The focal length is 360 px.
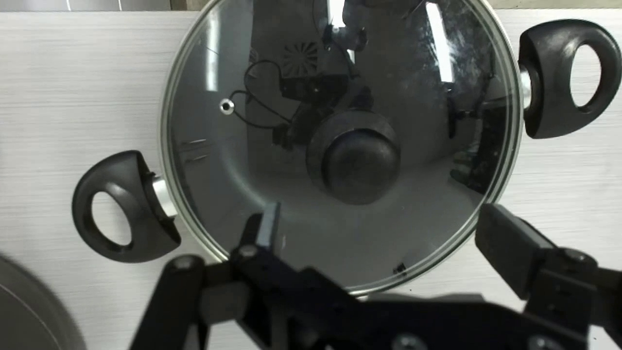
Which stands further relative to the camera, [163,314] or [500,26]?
[500,26]

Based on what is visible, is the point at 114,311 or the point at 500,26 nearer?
the point at 500,26

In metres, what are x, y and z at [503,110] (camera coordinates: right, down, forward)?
(0.130, -0.045, 0.243)

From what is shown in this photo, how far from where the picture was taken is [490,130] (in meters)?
0.250

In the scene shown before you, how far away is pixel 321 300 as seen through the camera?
88 millimetres

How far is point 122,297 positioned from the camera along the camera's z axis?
1.325 ft

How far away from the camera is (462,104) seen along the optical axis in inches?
9.77

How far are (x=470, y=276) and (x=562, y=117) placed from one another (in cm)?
24.2

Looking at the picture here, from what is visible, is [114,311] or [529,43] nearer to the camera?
[529,43]

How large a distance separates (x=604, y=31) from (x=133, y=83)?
372 millimetres

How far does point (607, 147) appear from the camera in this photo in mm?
392

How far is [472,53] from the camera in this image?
9.19 inches

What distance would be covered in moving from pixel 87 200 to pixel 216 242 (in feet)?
0.309

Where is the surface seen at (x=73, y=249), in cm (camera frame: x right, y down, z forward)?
(-25.5, 7.7, 38.0)

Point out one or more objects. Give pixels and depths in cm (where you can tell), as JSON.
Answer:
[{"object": "lid", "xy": [286, 180]}, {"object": "knob", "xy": [362, 163], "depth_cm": 20.3}]

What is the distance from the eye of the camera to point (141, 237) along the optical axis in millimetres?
261

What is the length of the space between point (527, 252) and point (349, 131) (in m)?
0.109

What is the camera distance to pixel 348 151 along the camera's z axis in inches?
7.96
